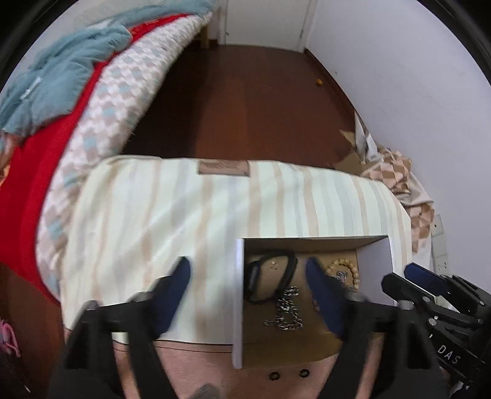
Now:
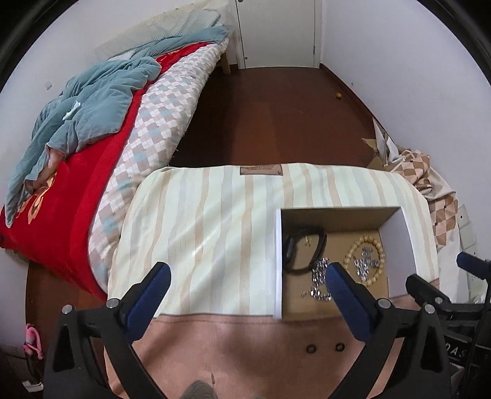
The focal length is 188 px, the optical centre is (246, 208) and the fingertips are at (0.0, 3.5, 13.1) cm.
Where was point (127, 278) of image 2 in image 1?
[77, 293]
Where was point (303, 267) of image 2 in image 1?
[268, 297]
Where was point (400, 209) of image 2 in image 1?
[386, 237]
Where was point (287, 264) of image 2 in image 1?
[249, 296]
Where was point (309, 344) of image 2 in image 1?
[272, 372]
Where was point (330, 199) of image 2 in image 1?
[305, 211]
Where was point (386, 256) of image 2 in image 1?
[361, 282]
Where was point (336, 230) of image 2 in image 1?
[308, 250]
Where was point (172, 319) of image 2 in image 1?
[125, 347]
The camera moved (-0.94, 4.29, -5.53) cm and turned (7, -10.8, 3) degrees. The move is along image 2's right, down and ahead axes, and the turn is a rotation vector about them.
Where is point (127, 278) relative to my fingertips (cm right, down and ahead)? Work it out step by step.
Match in image 1: (77, 293)
Lens distortion: too large to triangulate
Depth ≈ 24.4 cm
Right of the camera ≈ -19.2 cm
Down from the camera ≈ 11.3 cm
From the fingertips = (right, down, depth) - fingertips = (-19.2, 11.3, 24.4) - (0.0, 3.5, 13.1) = (-19.2, 7.8, 11.3) cm
Between the fingers? no
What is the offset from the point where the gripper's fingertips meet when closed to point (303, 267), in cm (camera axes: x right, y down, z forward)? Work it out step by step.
Match in image 1: (268, 297)
Lens distortion: small
Without the rotation = (268, 297) rotated by (-7, 10.8, -3) degrees = (314, 330)
Shift in y = 330 - 267 = 63 px
Pixels from centre = 330 - 208 = 122 px
Depth = (focal length * move down - pixels from centre * move ahead) / shift = (188 * 4.29 - 122 * (-5.53)) / 63 = (806.52 - (-674.66)) / 63 = 1481.18 / 63 = 23.5 cm
Right of the camera ≈ 7.6 cm
Down from the camera ≈ 8.0 cm
From the fingertips = (right, down, depth) - fingertips = (7.6, 8.0, 23.5) - (0.0, 3.5, 13.1) = (7.6, 4.5, 10.4) cm
Between the fingers? no
